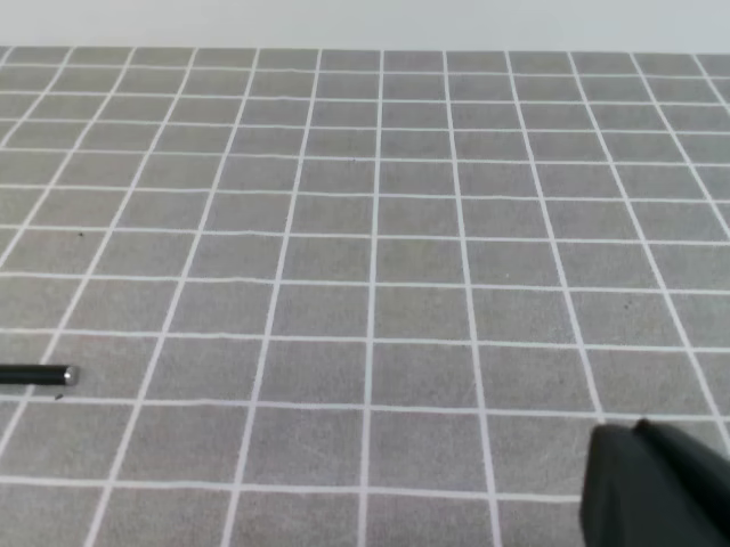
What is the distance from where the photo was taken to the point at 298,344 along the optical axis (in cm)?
34.0

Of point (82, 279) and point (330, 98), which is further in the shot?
point (330, 98)

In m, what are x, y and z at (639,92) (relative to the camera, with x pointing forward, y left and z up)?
(0.542, -0.221, 0.156)

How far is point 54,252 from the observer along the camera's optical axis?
0.381 m

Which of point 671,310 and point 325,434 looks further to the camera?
point 671,310

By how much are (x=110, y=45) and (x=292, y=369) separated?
377mm

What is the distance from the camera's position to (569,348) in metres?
0.346

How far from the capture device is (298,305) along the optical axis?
35.9 centimetres

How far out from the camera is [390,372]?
331 millimetres

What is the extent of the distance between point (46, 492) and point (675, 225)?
36.8 centimetres

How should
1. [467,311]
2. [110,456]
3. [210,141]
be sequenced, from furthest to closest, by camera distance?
1. [210,141]
2. [467,311]
3. [110,456]

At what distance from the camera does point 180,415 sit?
0.307 meters

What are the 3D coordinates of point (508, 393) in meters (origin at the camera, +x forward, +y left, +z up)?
(0.324, -0.072, -0.047)

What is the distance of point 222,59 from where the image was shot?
1.811 ft

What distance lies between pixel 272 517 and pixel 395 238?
0.185 m

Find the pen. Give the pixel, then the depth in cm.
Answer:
[40,375], 31.7 cm

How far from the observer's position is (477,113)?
1.668 ft

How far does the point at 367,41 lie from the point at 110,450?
421 millimetres
